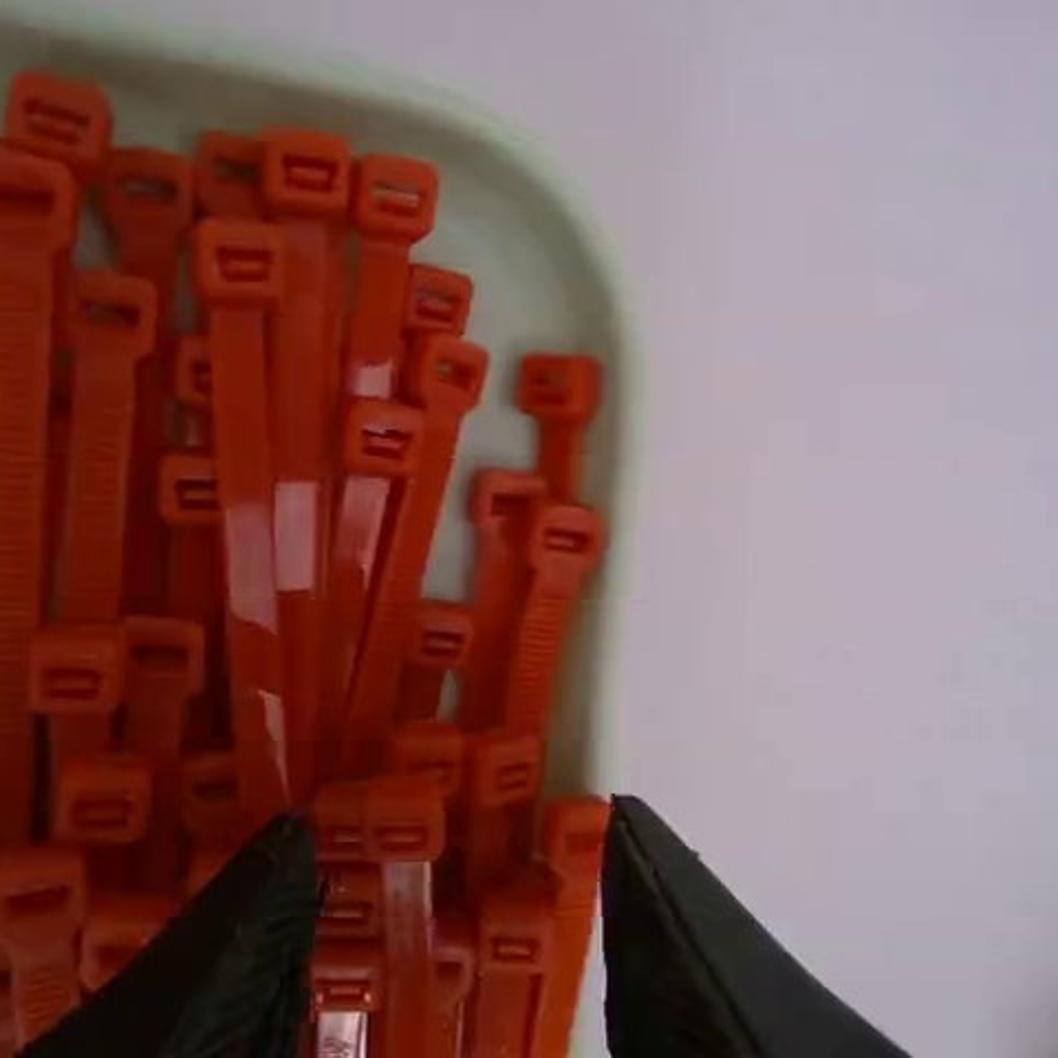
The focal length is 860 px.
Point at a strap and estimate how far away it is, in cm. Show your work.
Location: (20, 192)
Endpoints: (22, 155), (22, 843)
Apparent size = 843 − 155 = 688 px
Real size ≈ 7.0 cm
Distance from the camera = focal length × real size ÷ apparent size = 860 × 7.0 ÷ 688 = 8.8 cm
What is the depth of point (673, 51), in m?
0.122
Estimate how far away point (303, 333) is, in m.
0.097
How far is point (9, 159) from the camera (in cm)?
8.3
